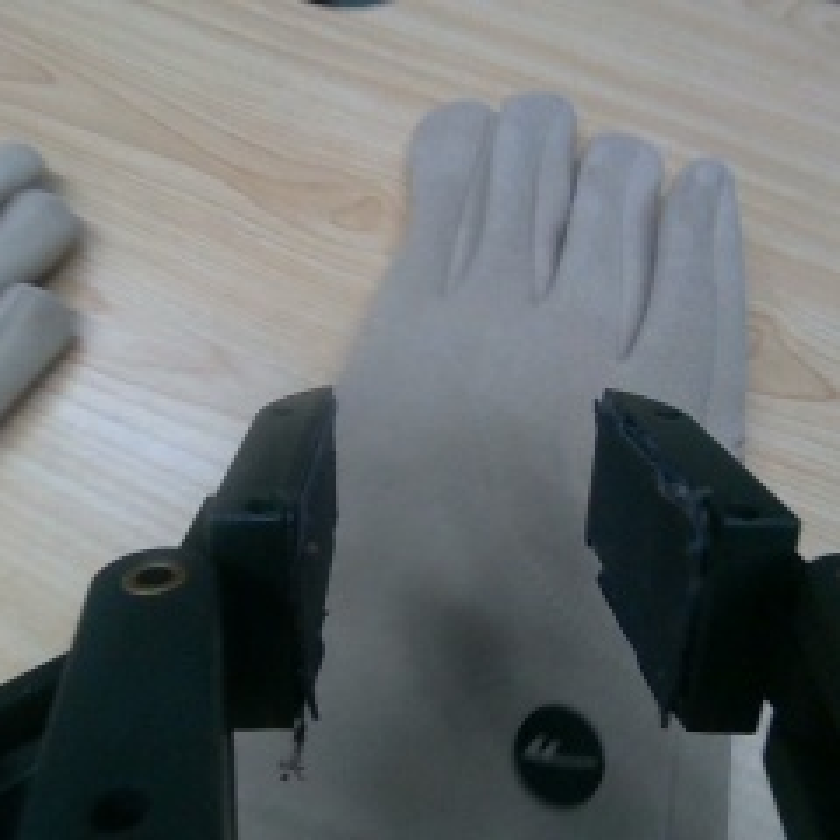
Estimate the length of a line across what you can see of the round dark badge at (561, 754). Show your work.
True size ≈ 1.4 cm
Edges: (516, 754), (600, 754)
Size in the image = 600 − 516 = 84 px
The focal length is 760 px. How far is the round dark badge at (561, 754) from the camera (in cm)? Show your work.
Depth = focal length × true size / size in the image = 760 × 1.4 / 84 = 12.7 cm
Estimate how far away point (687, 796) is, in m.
0.121
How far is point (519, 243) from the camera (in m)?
0.174
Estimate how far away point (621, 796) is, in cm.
11.8
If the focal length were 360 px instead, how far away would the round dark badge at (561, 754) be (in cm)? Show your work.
Depth = focal length × true size / size in the image = 360 × 1.4 / 84 = 6.0 cm
